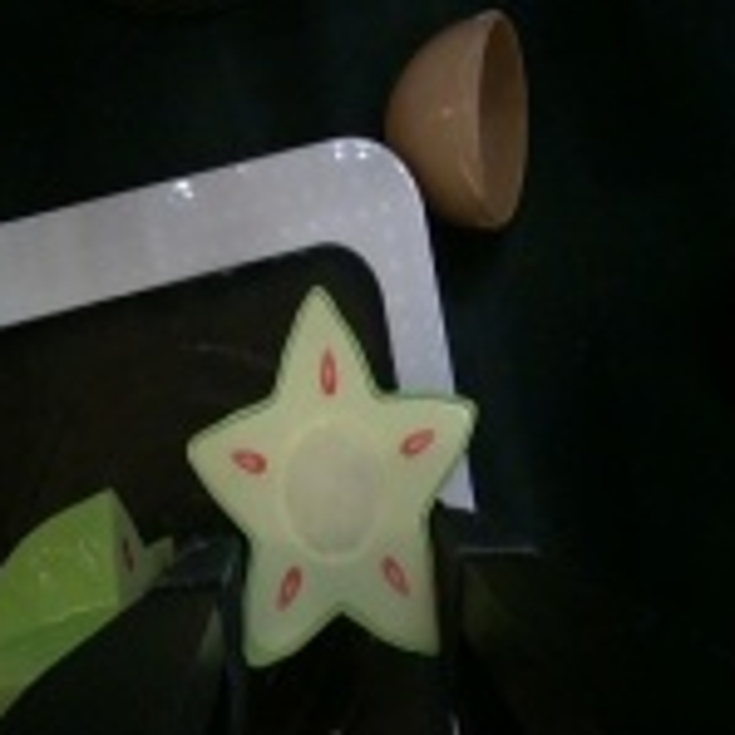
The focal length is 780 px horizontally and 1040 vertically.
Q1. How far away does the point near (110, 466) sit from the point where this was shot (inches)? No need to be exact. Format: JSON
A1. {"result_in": 8}

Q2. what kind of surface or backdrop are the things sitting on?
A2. they're on a very dark, almost black surface in dim light.

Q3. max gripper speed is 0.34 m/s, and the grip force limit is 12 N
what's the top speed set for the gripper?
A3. 0.34 m/s

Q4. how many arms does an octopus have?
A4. an octopus has eight arms.

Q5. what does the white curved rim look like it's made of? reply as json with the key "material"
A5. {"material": "plastic"}

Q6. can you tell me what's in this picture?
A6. a dim close-up of a gripper at a pale green star-shaped piece with red seed marks, with a white-rimmed object, a brown half-shell and another green piece nearby.

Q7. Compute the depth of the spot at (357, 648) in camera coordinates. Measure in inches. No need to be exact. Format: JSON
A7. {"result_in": 8}

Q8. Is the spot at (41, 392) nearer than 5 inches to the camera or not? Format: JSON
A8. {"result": false}

